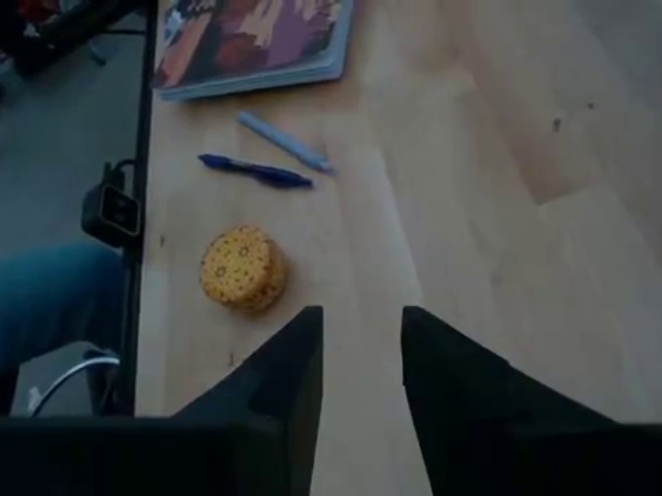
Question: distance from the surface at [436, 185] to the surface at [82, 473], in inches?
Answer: About 12.6 inches

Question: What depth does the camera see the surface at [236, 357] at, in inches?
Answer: About 13.0 inches

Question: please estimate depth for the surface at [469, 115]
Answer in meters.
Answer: About 0.351 meters

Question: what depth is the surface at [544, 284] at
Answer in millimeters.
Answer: About 271 millimeters

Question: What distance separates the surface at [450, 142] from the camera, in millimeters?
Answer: About 346 millimeters

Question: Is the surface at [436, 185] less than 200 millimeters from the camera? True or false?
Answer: False

